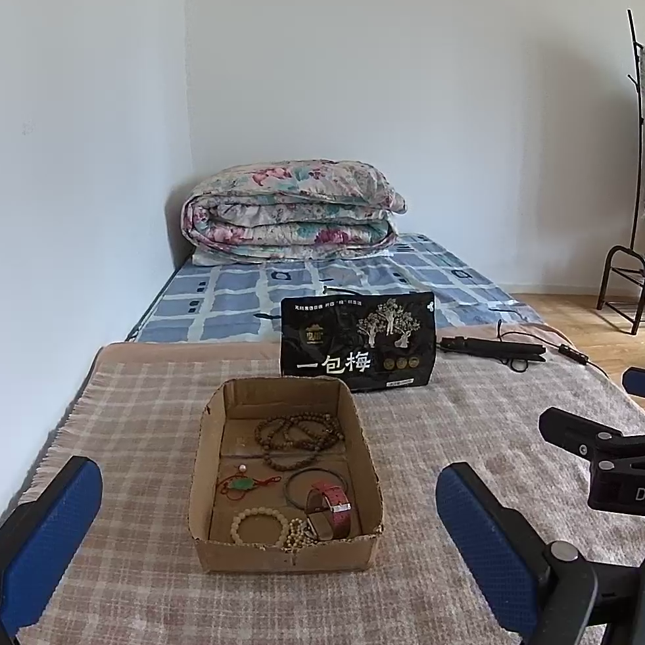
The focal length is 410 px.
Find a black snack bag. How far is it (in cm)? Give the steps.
Pixel: (358, 342)
Opposite edges: (358, 294), (358, 392)
Size in pixels = 392 − 294 = 98 px
Actual size ≈ 14.7 cm
Depth = focal length × actual size ÷ size in pixels = 410 × 14.7 ÷ 98 = 61.5 cm
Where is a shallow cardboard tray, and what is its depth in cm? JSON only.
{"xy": [284, 552], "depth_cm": 30.8}
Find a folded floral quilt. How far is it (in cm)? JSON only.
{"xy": [290, 212], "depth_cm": 127.9}
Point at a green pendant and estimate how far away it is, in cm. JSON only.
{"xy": [241, 487], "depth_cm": 44.0}
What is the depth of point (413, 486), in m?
0.426
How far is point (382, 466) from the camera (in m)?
0.463
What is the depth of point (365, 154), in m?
1.620
